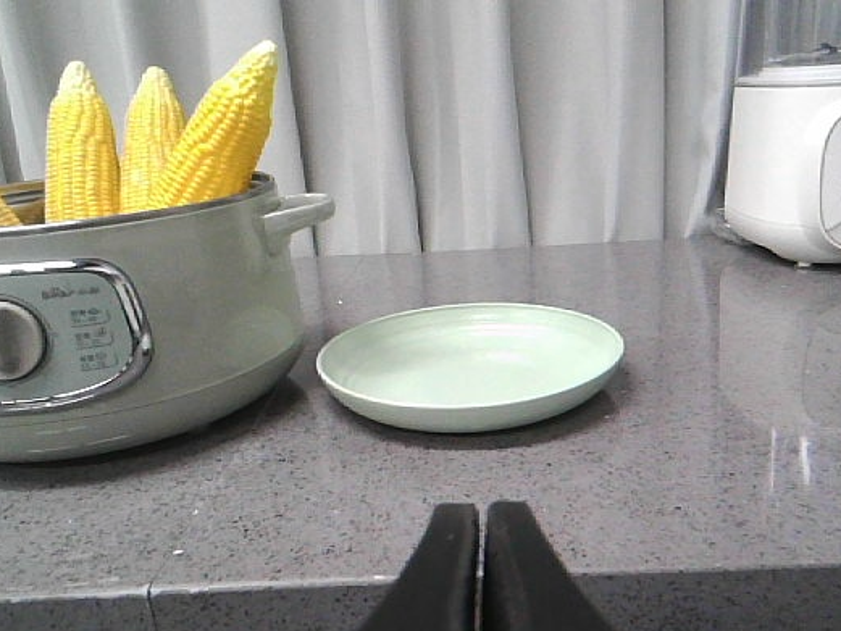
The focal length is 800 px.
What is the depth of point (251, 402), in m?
0.487
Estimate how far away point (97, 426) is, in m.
0.419
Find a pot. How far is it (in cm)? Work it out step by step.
Position in the image: (123, 331)
Edges: (127, 215), (171, 434)
Size in pixels = sqrt((171 - 127)**2 + (434 - 215)**2) = 223 px
True size ~ 12.0 cm
Depth = focal length * true size / size in pixels = 800 * 12.0 / 223 = 43.0 cm
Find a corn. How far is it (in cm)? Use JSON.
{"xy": [81, 129], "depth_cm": 54.9}
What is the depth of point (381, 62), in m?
0.855
